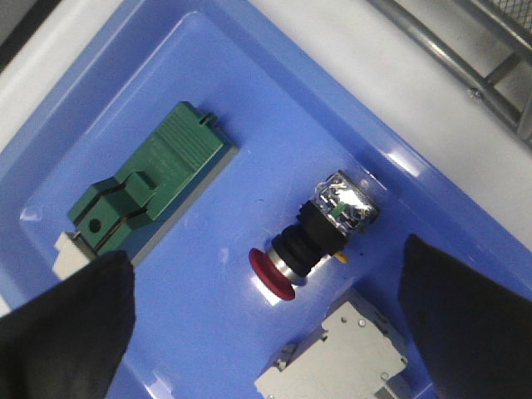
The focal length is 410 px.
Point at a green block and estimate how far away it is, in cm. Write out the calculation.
Location: (187, 150)
Edges: (91, 246), (215, 122)
Size in the image = √((215 - 91)² + (246 - 122)²) = 175 px
Real size ≈ 10.7 cm
Distance from the camera = focal length · real size / size in the image = 410 · 10.7 / 175 = 25.1 cm
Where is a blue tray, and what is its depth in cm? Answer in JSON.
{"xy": [208, 334], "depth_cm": 27.7}
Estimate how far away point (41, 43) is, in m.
0.328
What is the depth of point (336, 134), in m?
0.253
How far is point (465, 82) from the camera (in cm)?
22.5
